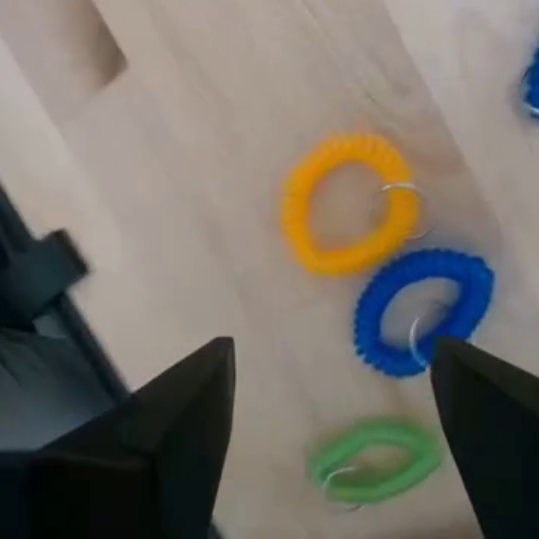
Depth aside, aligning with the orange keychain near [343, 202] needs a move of 1.1 centimeters right and 1.7 centimeters up.
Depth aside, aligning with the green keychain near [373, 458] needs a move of 2.7 centimeters right and 8.9 centimeters down.
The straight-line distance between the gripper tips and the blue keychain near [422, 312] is 8.1 centimeters.
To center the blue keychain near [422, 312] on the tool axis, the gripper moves 4.1 centimeters right and 2.1 centimeters down.
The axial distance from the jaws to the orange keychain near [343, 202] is 7.9 centimeters.
